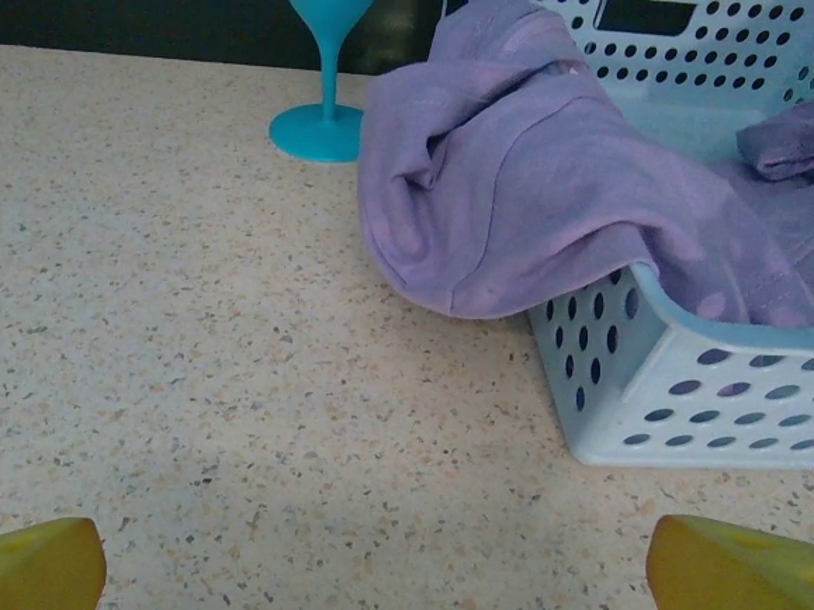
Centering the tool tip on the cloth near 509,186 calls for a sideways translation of 4.5 cm right.
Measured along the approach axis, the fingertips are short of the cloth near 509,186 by 11.5 cm.
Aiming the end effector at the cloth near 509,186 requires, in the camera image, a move up.
